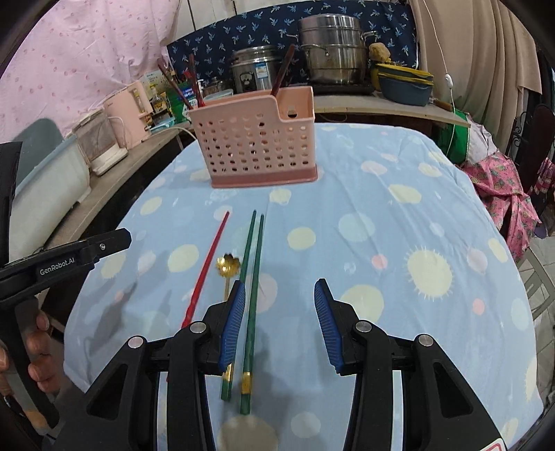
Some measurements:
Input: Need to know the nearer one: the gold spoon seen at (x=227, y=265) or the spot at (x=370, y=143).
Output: Pretty sure it's the gold spoon seen at (x=227, y=265).
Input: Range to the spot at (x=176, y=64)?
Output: Approximately 92.4 cm.
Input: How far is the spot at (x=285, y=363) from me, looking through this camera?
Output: 16.2 cm or so.
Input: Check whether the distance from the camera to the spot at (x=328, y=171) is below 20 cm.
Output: nope
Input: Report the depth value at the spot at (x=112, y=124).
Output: It's 53.0 cm away.
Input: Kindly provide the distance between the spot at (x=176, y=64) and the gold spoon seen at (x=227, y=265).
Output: I'd say 142.9 cm.
